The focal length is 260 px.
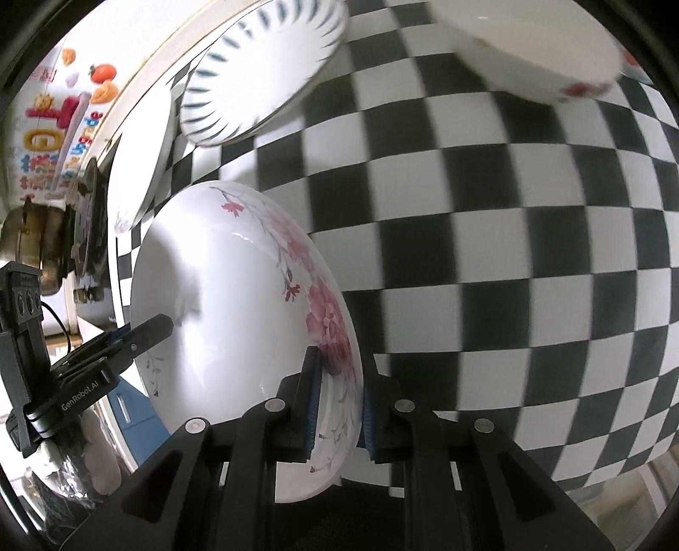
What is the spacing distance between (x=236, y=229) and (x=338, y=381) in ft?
0.325

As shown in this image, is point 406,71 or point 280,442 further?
point 406,71

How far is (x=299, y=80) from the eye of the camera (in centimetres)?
15.7

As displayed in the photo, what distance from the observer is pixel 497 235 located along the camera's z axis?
12.3 centimetres

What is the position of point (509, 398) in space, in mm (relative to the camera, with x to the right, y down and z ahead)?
(107, 70, 128)

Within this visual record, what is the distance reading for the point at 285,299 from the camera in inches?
5.70

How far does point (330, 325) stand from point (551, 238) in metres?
0.131

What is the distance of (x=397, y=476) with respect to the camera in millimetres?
164

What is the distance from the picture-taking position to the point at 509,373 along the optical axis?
0.127m

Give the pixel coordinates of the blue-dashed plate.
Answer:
[263, 68]

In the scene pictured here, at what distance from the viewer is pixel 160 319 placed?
0.163 meters

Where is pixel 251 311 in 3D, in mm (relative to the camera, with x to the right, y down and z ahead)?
(-55, 15, 157)

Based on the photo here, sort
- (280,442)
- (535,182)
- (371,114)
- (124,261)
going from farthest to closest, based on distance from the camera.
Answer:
1. (124,261)
2. (371,114)
3. (535,182)
4. (280,442)

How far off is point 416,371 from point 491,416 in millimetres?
62

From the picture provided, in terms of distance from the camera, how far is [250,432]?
62 mm

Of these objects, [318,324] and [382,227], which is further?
[382,227]

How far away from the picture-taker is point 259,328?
15.7cm

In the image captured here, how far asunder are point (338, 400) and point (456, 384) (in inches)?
3.13
